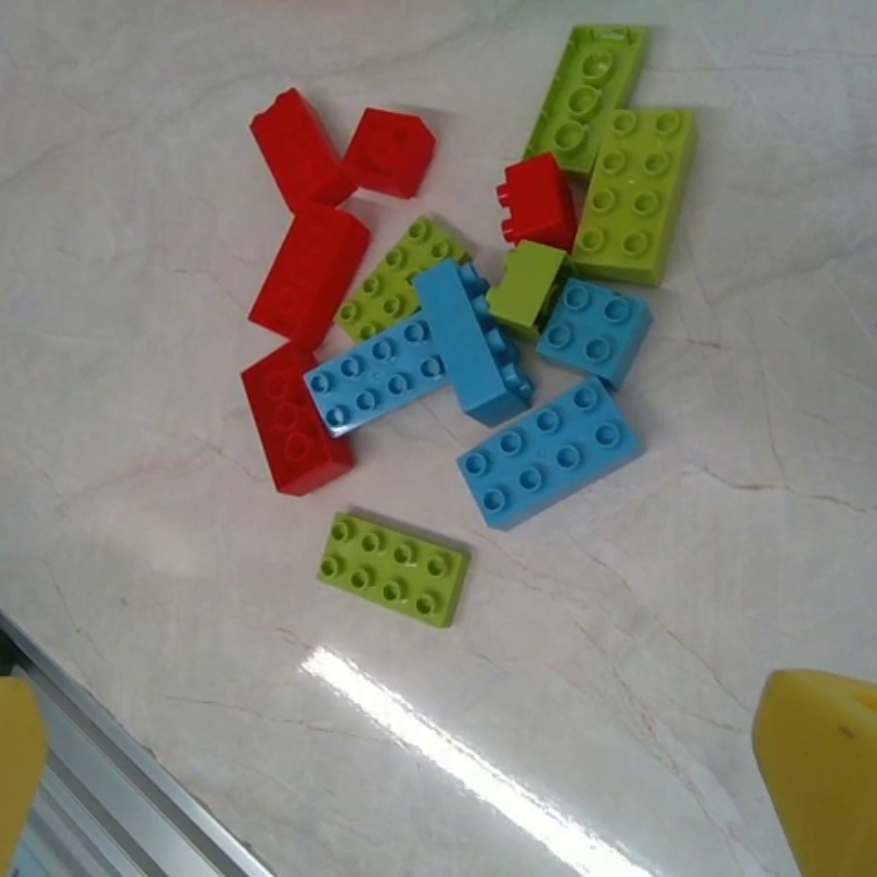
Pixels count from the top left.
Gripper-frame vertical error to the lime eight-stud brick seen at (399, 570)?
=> down 10.9 centimeters
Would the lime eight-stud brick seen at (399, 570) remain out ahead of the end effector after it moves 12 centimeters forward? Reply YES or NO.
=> YES
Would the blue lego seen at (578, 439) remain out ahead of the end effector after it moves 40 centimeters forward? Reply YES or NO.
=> NO
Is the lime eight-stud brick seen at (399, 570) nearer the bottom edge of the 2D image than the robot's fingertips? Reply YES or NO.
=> NO
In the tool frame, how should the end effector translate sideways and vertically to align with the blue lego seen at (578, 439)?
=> right 6.9 centimeters, then down 4.4 centimeters
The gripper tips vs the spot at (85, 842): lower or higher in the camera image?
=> higher
